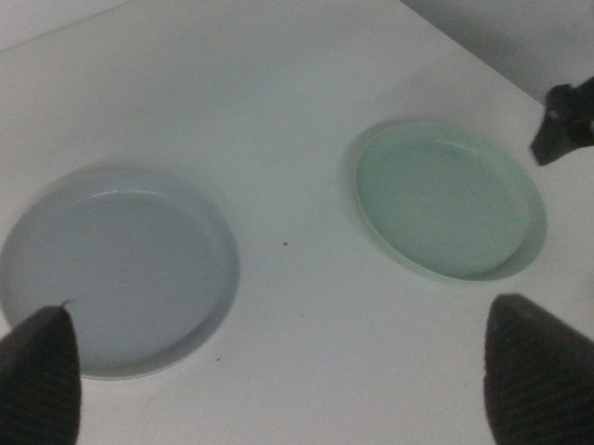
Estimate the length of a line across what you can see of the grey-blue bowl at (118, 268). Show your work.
True size: about 19.0 cm
Opposite edges: (30, 210), (214, 330)
Apparent size = sqrt((214 - 30)^2 + (330 - 210)^2) = 220 px
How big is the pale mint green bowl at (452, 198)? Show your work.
True size: about 18.8 cm
Opposite edges: (358, 155), (540, 246)
Apparent size = sqrt((540 - 358)^2 + (246 - 155)^2) = 203 px
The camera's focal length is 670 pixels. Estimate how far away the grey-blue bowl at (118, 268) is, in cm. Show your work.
Depth = focal length * true size / apparent size = 670 * 19.0 / 220 = 57.9 cm
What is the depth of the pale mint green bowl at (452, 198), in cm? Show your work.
Depth = focal length * true size / apparent size = 670 * 18.8 / 203 = 62.0 cm
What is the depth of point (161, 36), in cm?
73.7
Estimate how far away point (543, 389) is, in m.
0.096
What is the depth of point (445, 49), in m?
0.794
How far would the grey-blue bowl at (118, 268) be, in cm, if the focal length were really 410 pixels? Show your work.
Depth = focal length * true size / apparent size = 410 * 19.0 / 220 = 35.4 cm
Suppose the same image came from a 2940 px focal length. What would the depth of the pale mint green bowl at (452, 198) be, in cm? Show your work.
Depth = focal length * true size / apparent size = 2940 * 18.8 / 203 = 272.3 cm
